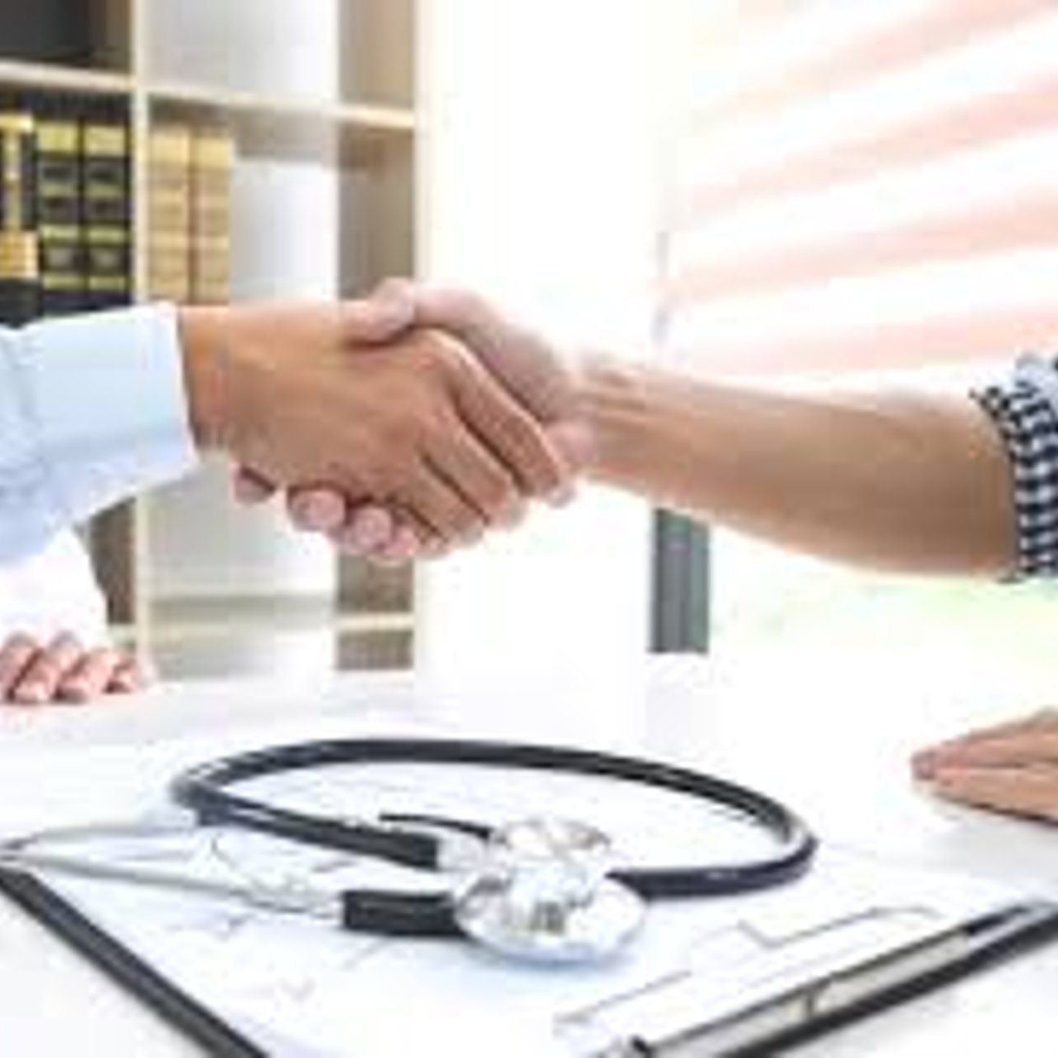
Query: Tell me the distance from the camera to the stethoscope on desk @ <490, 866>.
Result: 29.1 in.
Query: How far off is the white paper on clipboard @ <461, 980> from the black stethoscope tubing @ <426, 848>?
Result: 3.5 in.
